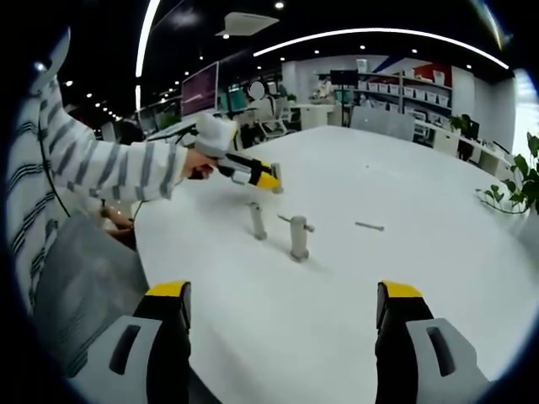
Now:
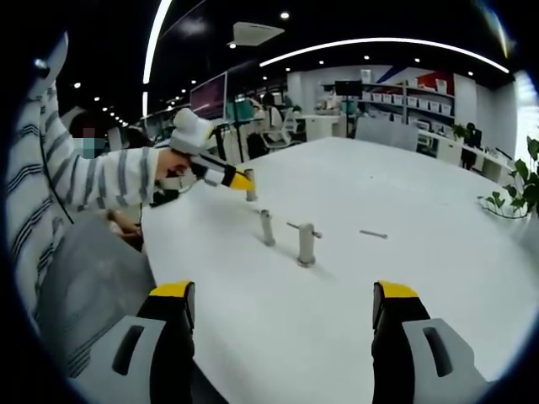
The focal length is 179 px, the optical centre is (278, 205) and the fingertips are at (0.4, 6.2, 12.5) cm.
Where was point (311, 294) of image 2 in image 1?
[304, 290]
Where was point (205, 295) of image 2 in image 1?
[202, 294]
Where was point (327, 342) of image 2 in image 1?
[322, 341]
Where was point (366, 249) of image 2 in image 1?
[361, 242]
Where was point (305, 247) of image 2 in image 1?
[297, 240]
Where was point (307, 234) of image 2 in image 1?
[300, 227]
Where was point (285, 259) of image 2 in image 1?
[277, 253]
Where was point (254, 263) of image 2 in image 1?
[246, 257]
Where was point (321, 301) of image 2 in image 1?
[315, 298]
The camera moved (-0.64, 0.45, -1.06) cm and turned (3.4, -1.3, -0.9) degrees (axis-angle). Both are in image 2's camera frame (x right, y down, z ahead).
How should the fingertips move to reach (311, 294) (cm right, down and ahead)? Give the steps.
In image 1: (304, 290)
Lens distortion: too large to triangulate
Depth by eye: about 20.2 cm
Right of the camera: about 4.1 cm
Down from the camera: about 11.0 cm
From the fingertips = (right, down, depth) - fingertips = (4.1, 11.0, 20.2) - (0.4, 6.2, 12.5) = (3.7, 4.8, 7.7) cm
Between the fingers? no
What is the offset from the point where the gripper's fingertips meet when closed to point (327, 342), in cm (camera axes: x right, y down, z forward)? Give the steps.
In image 1: (322, 341)
Lens distortion: significant, but it mostly cancels in the depth
With the camera's turn undone = (322, 341) rotated by (-3.4, 1.3, 0.9) degrees = (326, 360)
Parallax in y = 360 - 342 = 18 px
Pixels from centre = 360 - 205 = 155 px
Depth = (focal length * move down - pixels from centre * move ahead) / parallax = (179 * 0.45 - 155 * (-1.06)) / 18 = (80.55 - (-164.3)) / 18 = 244.85 / 18 = 13.6 cm
Right of the camera: about 4.9 cm
Down from the camera: about 13.8 cm
From the fingertips = (right, down, depth) - fingertips = (4.9, 13.8, 13.6) - (0.4, 6.2, 12.5) = (4.5, 7.6, 1.1) cm
Between the fingers? no
